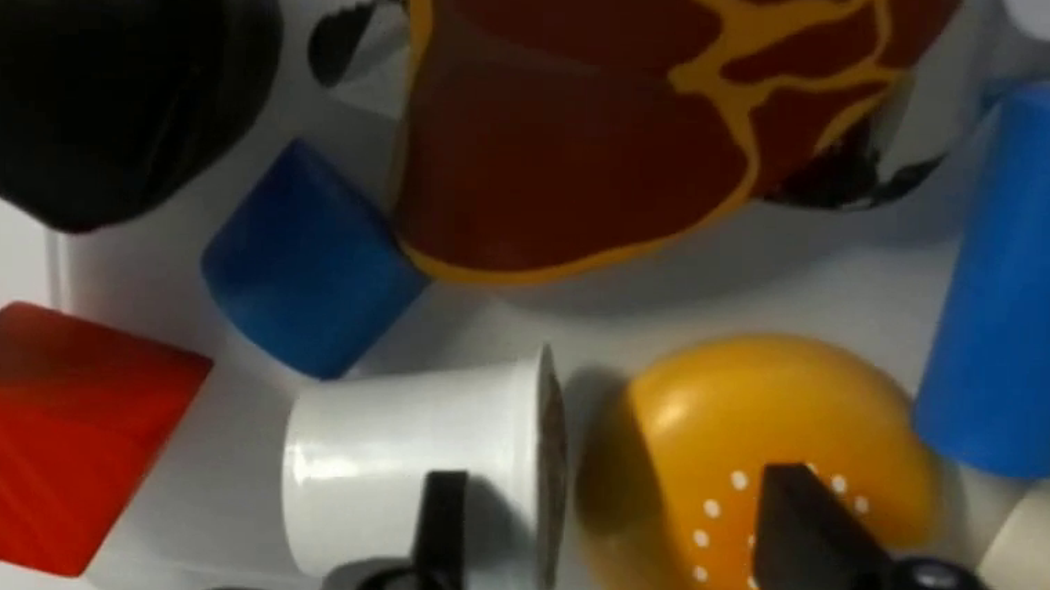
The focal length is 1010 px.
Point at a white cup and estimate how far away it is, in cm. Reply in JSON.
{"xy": [364, 470], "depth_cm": 16.9}
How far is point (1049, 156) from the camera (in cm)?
15.1
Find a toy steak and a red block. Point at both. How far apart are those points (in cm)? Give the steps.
Toy steak: at (569, 108), depth ≈ 15.8 cm
Red block: at (53, 441), depth ≈ 16.7 cm
Gap across the image ≈ 9.9 cm
Depth gap = 16.7 - 15.8 = 0.9 cm
Total distance = √(gap across the image² + depth gap²) = √(9.9² + 0.9²) = 9.9 cm
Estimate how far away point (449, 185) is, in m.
0.167
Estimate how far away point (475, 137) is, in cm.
16.2
